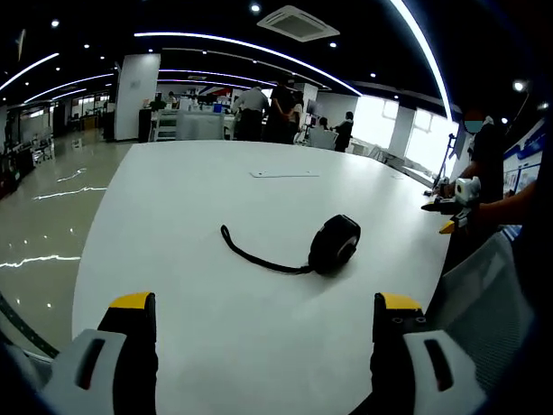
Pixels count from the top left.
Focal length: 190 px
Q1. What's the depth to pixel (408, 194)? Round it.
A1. 36 in.

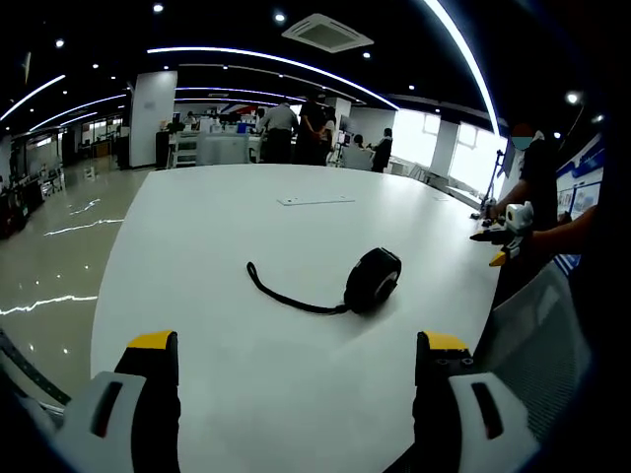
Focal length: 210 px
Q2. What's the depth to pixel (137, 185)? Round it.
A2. 104 in.

